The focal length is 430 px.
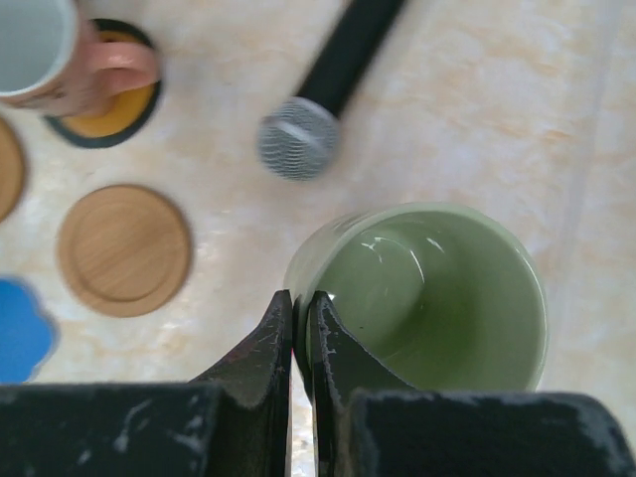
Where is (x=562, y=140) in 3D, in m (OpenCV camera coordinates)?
(0.182, -0.073, 0.317)

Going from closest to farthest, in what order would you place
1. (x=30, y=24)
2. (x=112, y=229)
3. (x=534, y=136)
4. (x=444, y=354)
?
(x=444, y=354), (x=30, y=24), (x=112, y=229), (x=534, y=136)

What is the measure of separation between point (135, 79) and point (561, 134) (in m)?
0.29

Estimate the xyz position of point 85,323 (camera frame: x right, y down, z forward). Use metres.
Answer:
(-0.162, 0.059, 0.297)

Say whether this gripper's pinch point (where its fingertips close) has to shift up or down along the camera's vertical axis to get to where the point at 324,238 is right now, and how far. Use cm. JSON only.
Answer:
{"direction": "up", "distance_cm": 2.1}

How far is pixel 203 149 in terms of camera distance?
0.984 ft

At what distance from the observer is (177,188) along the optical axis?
0.981 ft

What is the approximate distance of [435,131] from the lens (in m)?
0.31

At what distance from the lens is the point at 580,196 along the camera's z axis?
1.045 ft

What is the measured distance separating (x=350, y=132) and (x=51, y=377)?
27.1 cm

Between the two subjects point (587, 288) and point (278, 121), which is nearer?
point (278, 121)

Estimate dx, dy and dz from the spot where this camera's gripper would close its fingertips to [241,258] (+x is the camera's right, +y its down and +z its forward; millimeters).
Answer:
(-49, -7, 154)

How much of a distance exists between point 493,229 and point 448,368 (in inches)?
2.59

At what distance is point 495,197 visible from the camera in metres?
0.31

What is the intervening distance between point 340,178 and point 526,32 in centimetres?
17.5

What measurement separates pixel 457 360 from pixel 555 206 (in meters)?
0.20

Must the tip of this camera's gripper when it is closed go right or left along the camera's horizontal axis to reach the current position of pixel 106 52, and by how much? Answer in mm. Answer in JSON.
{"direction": "left", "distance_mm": 106}

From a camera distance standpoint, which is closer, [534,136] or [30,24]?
[30,24]

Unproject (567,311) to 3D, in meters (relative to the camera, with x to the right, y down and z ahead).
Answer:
(0.187, 0.055, 0.320)

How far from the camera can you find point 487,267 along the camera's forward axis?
0.531 feet

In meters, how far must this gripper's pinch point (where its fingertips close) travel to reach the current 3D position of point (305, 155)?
0.13

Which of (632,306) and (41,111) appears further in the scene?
(632,306)

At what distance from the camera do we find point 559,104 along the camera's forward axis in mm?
316

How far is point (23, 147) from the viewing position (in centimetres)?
29.1

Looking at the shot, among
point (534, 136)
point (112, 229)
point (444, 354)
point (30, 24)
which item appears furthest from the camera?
point (534, 136)

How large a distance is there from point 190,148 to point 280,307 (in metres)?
0.21

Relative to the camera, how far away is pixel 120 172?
11.67 inches
